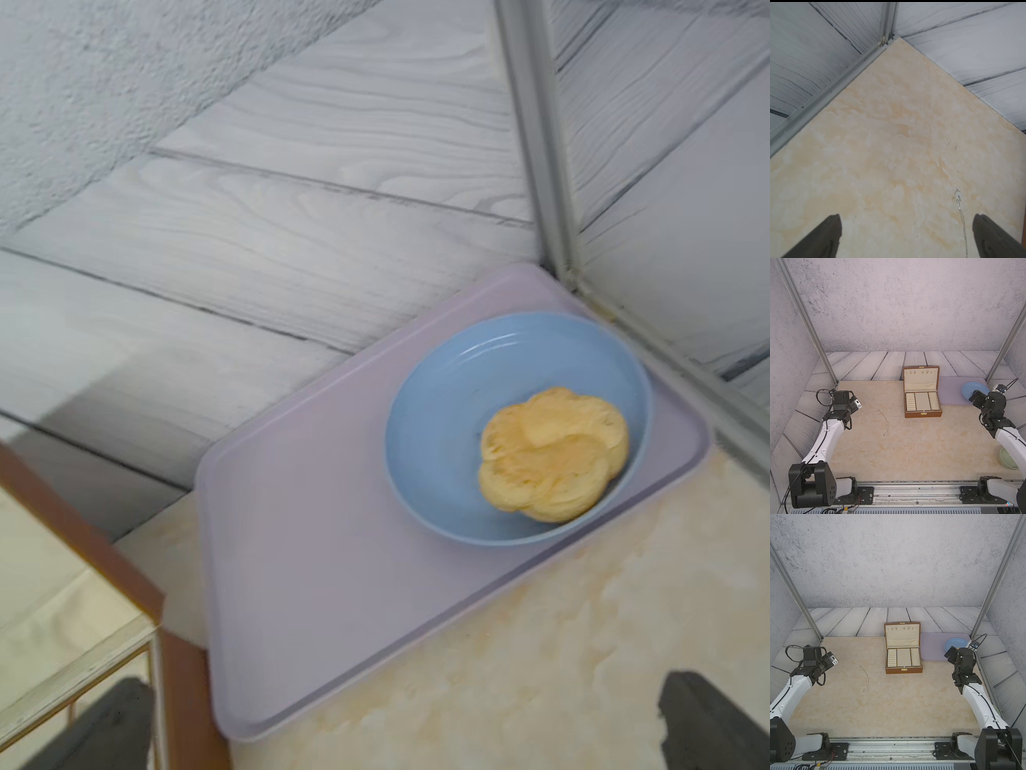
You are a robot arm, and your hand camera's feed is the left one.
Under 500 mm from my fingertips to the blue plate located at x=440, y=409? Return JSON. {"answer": true}
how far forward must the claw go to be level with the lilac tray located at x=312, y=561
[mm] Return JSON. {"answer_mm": 235}
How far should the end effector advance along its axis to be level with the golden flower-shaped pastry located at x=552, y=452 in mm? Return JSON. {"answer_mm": 222}
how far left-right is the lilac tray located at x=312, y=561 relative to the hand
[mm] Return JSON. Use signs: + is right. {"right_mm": -71}
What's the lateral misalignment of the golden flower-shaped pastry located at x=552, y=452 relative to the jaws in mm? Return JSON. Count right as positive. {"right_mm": 94}
